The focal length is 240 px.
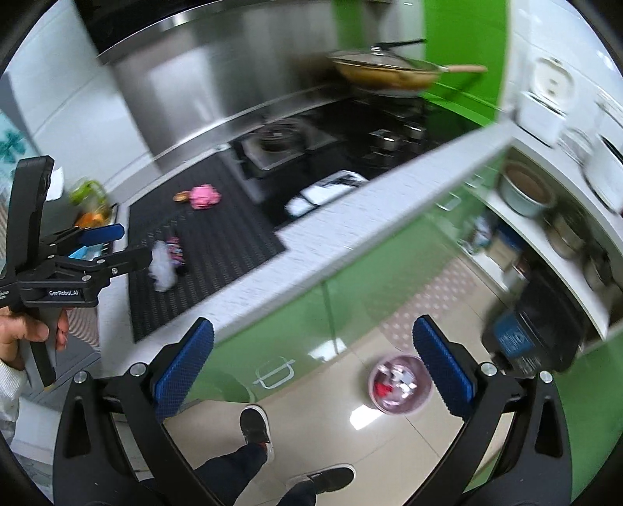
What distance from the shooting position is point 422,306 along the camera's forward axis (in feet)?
3.382

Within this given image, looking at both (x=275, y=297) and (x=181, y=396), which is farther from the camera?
(x=275, y=297)

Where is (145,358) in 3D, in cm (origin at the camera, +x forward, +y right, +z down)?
(27.3, -24.9, 16.0)

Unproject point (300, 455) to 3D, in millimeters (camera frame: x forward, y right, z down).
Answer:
(719, -41, 828)

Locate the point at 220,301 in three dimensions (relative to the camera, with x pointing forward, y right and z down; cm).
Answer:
(31.8, -12.7, 7.0)

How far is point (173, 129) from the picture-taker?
0.522 meters

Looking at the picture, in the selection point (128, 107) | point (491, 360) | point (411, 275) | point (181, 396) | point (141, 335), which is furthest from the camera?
point (491, 360)

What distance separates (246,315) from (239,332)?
53mm

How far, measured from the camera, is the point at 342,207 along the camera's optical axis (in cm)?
39.0

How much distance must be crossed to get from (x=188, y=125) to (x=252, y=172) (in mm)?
291

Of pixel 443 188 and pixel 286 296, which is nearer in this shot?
pixel 286 296

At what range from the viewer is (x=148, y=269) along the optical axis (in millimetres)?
371

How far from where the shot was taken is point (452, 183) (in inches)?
16.08

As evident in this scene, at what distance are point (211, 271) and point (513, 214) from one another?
1.118m

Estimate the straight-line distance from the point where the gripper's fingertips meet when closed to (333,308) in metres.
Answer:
0.390

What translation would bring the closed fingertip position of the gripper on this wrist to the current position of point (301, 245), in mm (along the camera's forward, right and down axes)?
(227, -14, -47)

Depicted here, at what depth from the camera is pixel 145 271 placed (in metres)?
0.370

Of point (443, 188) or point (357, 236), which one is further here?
point (443, 188)

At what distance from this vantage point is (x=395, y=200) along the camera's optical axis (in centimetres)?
38.5

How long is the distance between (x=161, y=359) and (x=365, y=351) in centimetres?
101.0

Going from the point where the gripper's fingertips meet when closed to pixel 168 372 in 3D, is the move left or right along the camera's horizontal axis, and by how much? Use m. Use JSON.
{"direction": "left", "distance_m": 0.051}

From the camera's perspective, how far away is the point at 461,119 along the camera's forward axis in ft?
1.835

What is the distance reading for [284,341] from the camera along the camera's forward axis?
47.8 cm

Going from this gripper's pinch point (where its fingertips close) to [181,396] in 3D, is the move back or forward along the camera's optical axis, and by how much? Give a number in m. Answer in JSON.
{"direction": "back", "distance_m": 0.059}

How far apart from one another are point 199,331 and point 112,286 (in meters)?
0.445

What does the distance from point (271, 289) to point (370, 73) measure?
0.558 meters

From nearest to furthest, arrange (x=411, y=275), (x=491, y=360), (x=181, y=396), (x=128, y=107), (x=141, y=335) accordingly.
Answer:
1. (x=181, y=396)
2. (x=141, y=335)
3. (x=128, y=107)
4. (x=411, y=275)
5. (x=491, y=360)
